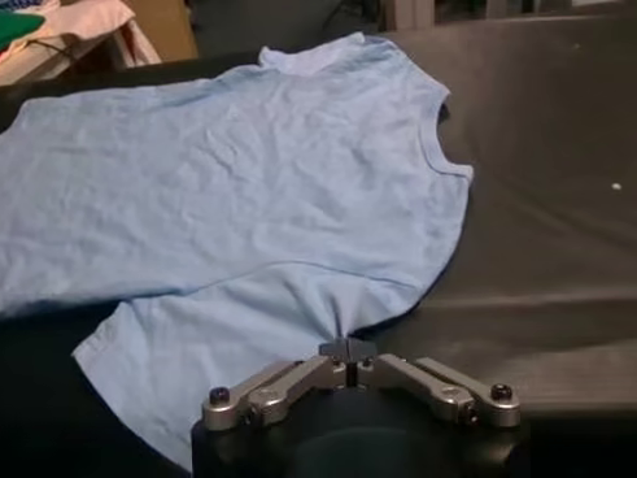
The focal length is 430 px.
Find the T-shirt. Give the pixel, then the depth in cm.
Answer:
(231, 195), 39.8 cm

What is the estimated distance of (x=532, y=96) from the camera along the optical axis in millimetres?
442

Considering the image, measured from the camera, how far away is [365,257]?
0.315 metres

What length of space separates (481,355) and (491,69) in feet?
1.246

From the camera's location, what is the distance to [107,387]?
10.72 inches

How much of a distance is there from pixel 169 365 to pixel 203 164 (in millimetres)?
234

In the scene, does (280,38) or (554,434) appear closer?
(554,434)

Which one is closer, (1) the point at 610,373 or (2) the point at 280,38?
(1) the point at 610,373

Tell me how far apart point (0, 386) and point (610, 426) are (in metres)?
0.378

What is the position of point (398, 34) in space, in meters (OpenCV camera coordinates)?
(0.116, -0.294, 0.615)

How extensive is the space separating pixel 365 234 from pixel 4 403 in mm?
275

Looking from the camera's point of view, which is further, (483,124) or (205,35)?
(205,35)

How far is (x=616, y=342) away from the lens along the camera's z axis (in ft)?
0.786

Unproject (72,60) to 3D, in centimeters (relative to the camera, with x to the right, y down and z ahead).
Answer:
(-56.7, -41.0, 99.2)

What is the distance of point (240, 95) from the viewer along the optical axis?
0.549 metres

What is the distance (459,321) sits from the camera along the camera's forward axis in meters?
0.268

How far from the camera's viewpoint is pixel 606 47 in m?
0.490

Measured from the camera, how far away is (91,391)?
27.8 centimetres
